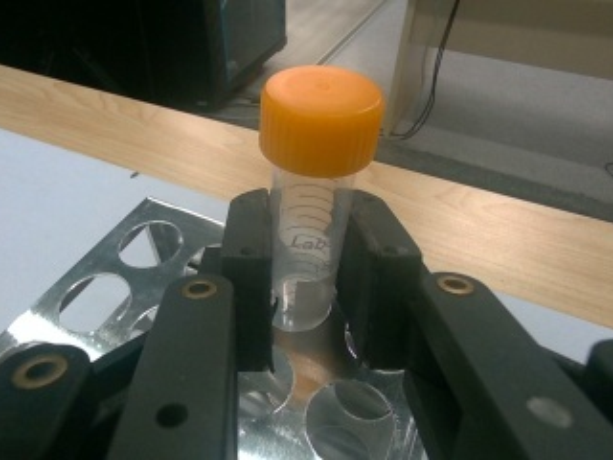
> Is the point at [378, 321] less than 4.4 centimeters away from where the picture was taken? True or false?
False
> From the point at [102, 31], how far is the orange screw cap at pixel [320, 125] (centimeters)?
Roughly 143.0 centimeters in a straight line.
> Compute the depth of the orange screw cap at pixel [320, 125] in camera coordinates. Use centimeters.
It's about 5.8 centimeters away.
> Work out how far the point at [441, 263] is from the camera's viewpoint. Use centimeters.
Somewhere near 23.9 centimeters.
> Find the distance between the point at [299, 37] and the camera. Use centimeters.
Approximately 216.8 centimeters.
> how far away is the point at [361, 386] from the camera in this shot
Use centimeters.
Close to 8.1 centimeters.
